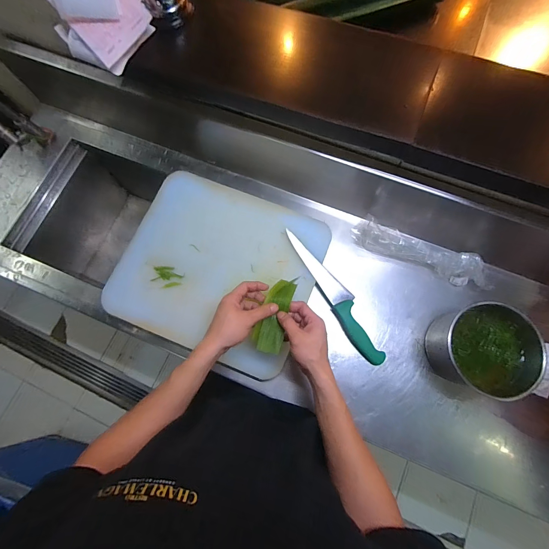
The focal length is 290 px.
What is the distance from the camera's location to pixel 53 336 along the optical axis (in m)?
1.522

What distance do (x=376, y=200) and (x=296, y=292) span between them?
0.251 meters

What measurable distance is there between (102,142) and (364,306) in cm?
75.5

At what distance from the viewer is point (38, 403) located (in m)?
1.425

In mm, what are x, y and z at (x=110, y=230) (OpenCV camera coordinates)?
(-533, -144, 931)

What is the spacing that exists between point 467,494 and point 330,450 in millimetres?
1206

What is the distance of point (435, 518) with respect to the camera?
1185 millimetres

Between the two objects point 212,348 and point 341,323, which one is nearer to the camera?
point 212,348

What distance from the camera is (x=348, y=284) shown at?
606 millimetres

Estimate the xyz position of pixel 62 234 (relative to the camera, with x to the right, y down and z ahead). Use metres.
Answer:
(-0.611, -0.114, 0.827)

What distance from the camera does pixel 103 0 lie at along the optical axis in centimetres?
43.2

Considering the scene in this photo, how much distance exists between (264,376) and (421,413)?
0.309 metres

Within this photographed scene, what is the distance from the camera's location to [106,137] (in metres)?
0.731

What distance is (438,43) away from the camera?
2.385 ft

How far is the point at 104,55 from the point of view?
1.501 ft

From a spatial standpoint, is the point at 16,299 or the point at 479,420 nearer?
the point at 479,420

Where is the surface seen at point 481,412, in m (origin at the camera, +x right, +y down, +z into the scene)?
(0.393, 0.262, 0.547)

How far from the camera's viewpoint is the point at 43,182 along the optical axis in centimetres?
69.4

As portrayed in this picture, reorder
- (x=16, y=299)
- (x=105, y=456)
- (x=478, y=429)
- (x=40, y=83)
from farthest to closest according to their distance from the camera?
(x=16, y=299) > (x=40, y=83) > (x=478, y=429) > (x=105, y=456)

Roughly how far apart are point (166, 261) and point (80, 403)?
128.5 cm

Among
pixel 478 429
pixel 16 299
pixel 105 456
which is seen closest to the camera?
pixel 105 456

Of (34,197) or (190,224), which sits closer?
(190,224)

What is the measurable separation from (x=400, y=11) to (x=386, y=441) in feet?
3.165
